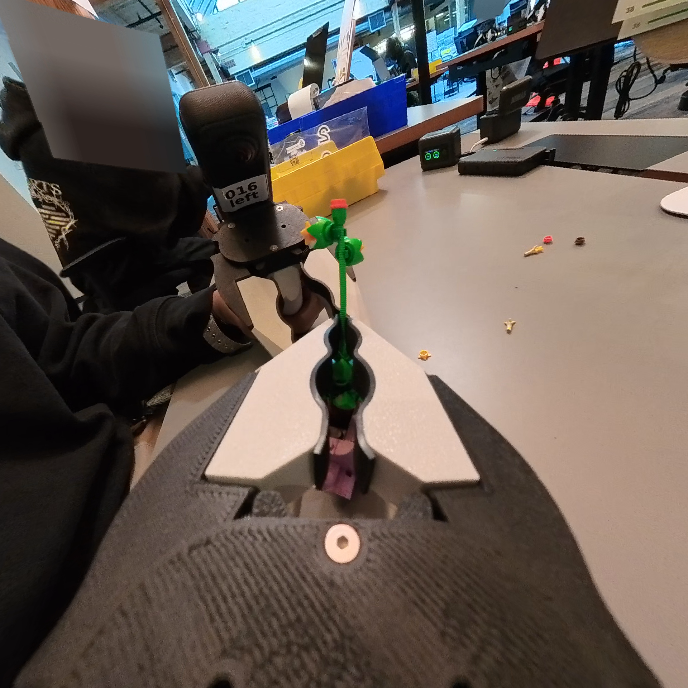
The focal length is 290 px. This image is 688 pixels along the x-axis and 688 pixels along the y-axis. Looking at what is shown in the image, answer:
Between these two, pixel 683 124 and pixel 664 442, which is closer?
pixel 664 442

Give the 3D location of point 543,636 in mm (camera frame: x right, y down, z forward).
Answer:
(28, 41, 40)

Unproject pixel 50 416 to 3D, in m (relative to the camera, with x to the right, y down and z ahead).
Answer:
(-0.240, 0.059, 0.236)

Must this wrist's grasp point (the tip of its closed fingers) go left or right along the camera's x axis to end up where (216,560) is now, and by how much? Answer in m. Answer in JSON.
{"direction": "left", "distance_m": 0.021}

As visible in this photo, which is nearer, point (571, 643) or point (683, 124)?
point (571, 643)

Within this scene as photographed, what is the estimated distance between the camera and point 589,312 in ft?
0.709

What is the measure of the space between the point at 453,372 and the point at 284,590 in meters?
0.195

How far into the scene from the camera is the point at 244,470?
0.215 ft

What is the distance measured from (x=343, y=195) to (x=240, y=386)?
0.600 m

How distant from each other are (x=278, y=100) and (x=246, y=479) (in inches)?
260.11

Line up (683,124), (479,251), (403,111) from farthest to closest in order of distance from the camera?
1. (403,111)
2. (683,124)
3. (479,251)

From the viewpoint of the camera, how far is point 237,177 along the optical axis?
0.193 m

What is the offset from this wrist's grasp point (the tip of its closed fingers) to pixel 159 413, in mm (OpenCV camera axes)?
(-223, 99, 197)

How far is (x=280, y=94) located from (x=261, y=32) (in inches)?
32.52

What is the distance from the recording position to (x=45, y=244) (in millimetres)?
3103

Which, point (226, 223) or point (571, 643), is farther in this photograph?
point (226, 223)

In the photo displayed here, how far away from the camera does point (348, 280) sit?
206 millimetres

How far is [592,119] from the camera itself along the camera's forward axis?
1834mm

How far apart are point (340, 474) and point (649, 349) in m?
0.206

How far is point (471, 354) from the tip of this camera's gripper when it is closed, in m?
0.123

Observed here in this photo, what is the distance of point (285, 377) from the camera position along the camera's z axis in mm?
93

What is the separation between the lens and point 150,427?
1.092 ft

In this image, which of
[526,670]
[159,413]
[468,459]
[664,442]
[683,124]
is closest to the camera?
[526,670]

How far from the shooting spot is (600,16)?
0.211 m

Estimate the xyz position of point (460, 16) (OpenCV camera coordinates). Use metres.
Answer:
(1.708, -4.799, 4.227)

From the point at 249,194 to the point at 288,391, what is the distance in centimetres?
18.5

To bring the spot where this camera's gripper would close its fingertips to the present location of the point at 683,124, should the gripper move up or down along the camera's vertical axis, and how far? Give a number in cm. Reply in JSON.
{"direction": "up", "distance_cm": 28.6}
